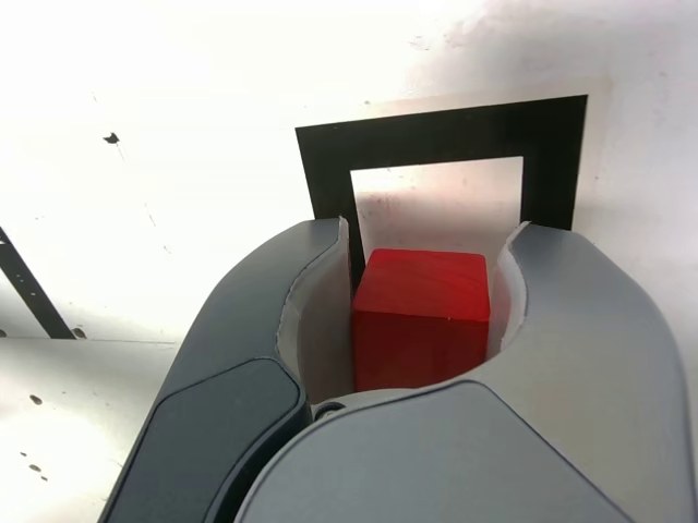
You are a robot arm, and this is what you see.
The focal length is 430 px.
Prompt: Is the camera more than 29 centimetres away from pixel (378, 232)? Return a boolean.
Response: false

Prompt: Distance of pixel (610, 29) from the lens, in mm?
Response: 122

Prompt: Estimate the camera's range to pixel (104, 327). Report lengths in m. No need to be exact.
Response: 0.24

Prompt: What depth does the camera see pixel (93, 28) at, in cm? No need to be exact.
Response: 15

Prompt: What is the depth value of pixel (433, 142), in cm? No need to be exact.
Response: 15

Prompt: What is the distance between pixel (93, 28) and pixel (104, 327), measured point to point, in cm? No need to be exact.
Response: 16

